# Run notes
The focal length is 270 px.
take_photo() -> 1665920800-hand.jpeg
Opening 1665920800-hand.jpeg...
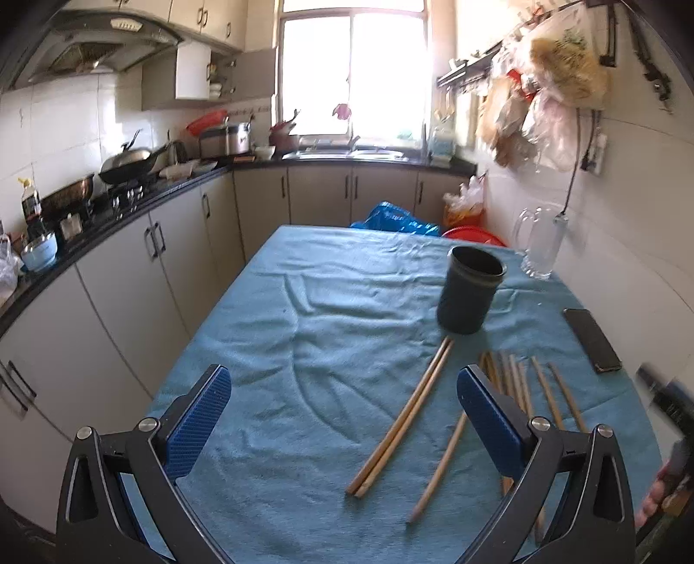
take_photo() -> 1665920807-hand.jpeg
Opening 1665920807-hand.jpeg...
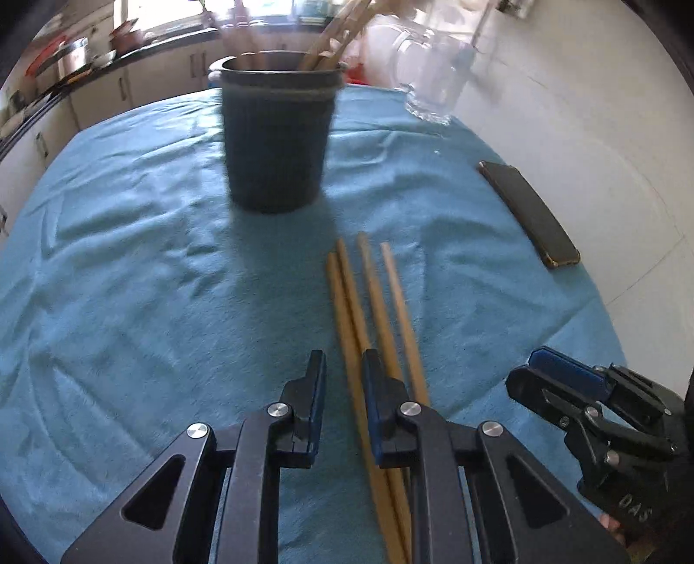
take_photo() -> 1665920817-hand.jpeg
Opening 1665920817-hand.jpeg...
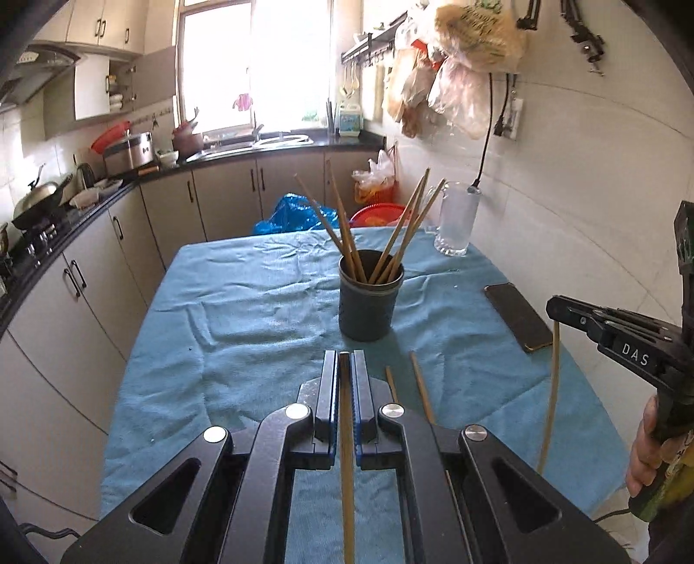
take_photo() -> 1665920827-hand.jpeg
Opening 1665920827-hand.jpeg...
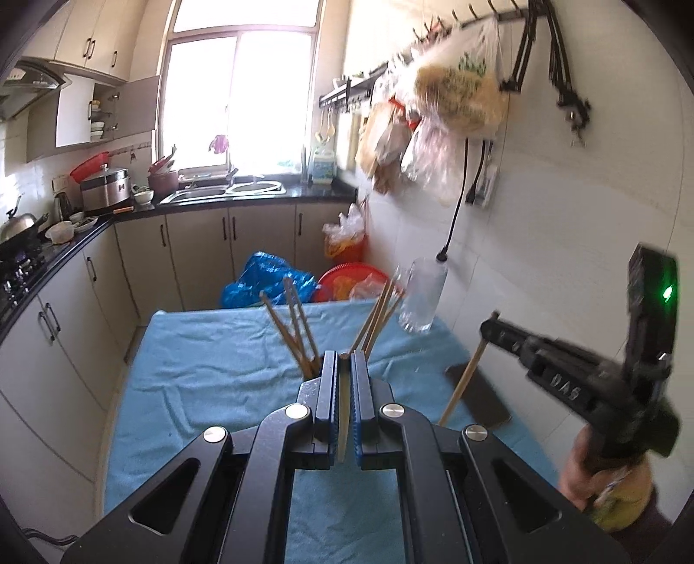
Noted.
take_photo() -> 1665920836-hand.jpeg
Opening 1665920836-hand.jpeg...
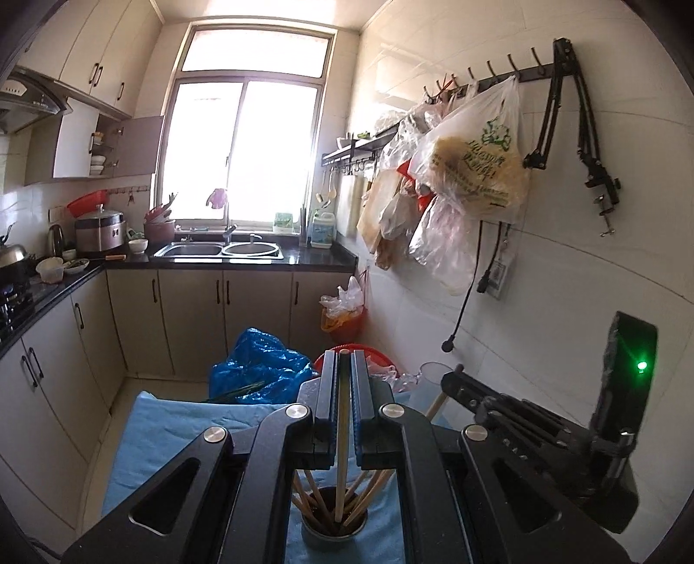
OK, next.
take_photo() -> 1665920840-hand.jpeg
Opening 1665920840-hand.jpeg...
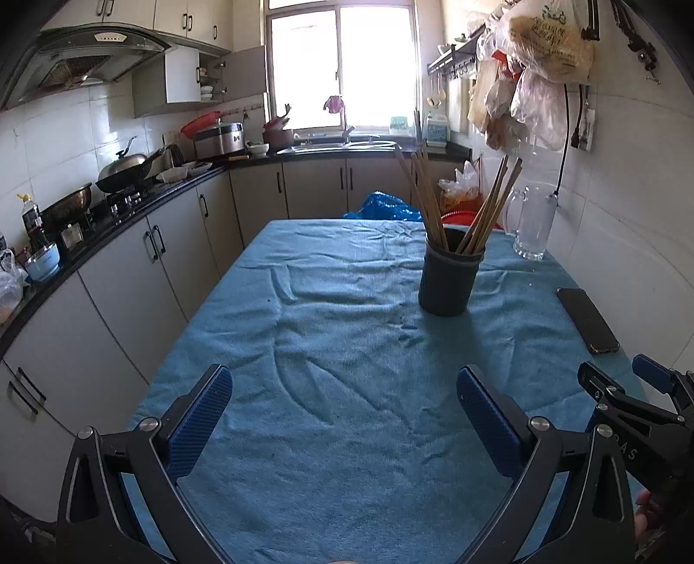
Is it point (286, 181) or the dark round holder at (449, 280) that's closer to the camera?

The dark round holder at (449, 280).

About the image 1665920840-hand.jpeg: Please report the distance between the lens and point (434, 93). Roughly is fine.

140 centimetres.

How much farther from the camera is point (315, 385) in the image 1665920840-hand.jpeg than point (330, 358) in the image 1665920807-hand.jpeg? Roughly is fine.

14 centimetres.

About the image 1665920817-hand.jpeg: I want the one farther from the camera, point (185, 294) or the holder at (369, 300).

Point (185, 294).

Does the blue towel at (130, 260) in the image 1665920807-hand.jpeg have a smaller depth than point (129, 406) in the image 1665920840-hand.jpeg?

Yes.

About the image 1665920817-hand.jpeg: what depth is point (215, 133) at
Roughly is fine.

157 centimetres.

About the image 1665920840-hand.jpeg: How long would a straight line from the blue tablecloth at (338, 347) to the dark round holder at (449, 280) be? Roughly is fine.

16 centimetres.

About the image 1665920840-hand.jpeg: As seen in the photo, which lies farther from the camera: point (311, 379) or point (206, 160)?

Point (206, 160).

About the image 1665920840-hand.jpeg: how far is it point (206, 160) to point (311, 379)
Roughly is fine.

166 centimetres.

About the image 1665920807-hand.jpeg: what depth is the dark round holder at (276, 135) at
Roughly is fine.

13 centimetres.

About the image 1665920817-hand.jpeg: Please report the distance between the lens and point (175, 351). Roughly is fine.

33 centimetres.

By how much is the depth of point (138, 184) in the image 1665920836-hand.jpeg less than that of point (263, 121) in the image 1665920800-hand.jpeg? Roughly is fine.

36 centimetres.

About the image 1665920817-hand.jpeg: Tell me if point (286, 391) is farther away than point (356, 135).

No.

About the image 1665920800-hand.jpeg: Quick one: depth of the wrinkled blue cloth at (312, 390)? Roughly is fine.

27 centimetres.

